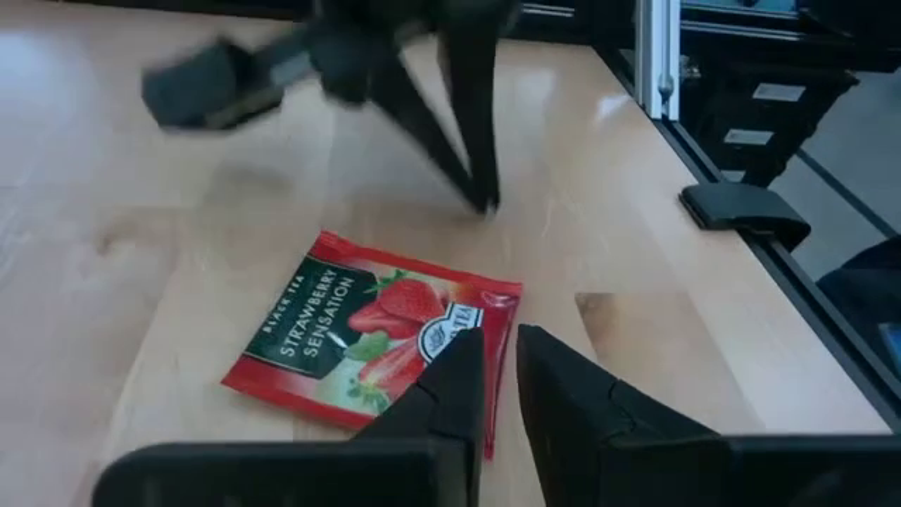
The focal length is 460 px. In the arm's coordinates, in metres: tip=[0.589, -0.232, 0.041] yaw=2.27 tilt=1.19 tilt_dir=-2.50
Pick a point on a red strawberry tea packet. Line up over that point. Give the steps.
Red strawberry tea packet: pixel (335, 357)
Where the gripper would land: (471, 414)
Offset right in the image ≈ -0.042 m
Offset up in the image ≈ 0.013 m
Image right, in the arm's axes = (cos(yaw), sin(yaw)) = (cos(2.27), sin(2.27)) = (-0.644, 0.765)
Image up, in the arm's axes = (-sin(yaw), cos(yaw)) = (-0.765, -0.644)
Move = offset right · image right + offset up · image up = -0.042 · (-0.644, 0.765) + 0.013 · (-0.765, -0.644) = (0.017, -0.041) m
Target = tip + move = (0.589, -0.232) + (0.017, -0.041) = (0.606, -0.273) m
Distance to move = √(0.017² + (-0.041)²) = 0.044 m
Lined up before the move (within 0.02 m)? 0.044 ≥ 0.02, so no
